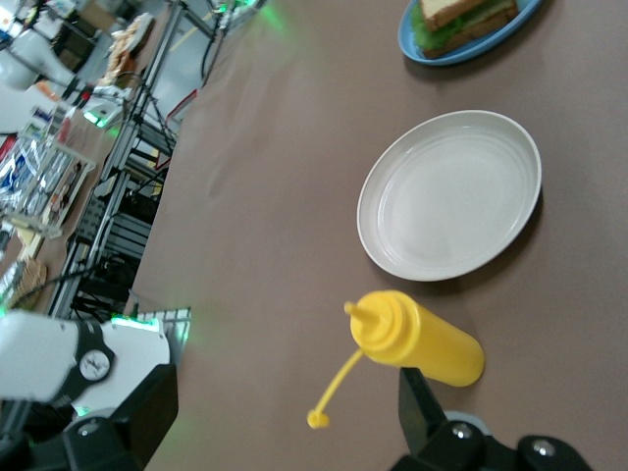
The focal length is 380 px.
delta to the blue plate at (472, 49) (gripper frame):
0.200 metres to the right, 0.249 metres up, 0.316 metres forward.
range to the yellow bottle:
0.231 metres.
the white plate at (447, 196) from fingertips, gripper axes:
0.157 metres to the right, 0.074 metres up, 0.258 metres forward.
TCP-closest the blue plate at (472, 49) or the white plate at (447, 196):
The white plate.
